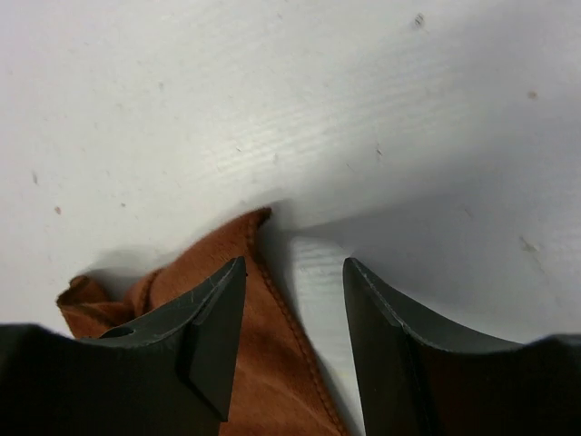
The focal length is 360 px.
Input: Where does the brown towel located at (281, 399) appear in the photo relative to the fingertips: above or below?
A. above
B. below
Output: B
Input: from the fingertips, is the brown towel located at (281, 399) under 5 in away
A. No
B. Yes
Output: B
